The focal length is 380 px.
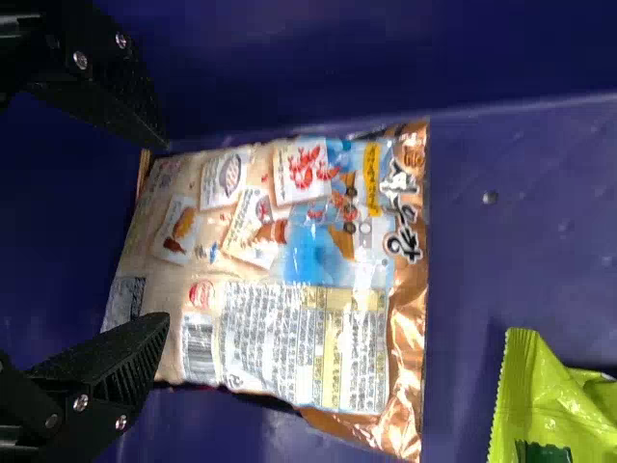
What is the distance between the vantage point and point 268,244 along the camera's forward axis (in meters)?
0.21

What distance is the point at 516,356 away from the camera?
177 millimetres

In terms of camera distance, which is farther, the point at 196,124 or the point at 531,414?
the point at 196,124

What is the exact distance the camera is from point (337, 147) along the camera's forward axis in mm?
212

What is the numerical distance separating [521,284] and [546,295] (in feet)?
0.04

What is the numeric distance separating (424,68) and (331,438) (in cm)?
21.2

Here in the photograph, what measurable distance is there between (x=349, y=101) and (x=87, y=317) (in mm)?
211

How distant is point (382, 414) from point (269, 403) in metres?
0.08

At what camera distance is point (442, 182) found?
225 millimetres

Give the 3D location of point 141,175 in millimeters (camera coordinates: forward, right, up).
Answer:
(269, -122, 39)

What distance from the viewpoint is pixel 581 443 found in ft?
0.49

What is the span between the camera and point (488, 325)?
20.2cm

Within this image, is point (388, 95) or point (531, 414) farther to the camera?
point (388, 95)

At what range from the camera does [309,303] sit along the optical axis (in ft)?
0.64

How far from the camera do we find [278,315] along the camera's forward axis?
0.650ft

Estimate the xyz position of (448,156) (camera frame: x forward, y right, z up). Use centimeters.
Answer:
(22.7, 8.1, 4.4)
